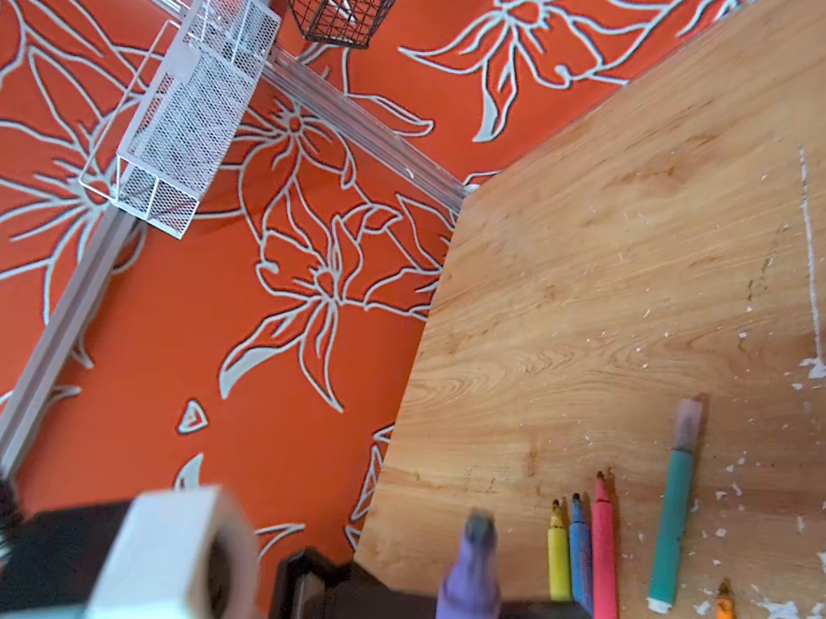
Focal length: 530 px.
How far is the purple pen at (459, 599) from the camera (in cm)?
12.6
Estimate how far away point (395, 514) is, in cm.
68.5
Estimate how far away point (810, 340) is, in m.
0.332
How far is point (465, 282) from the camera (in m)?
0.777
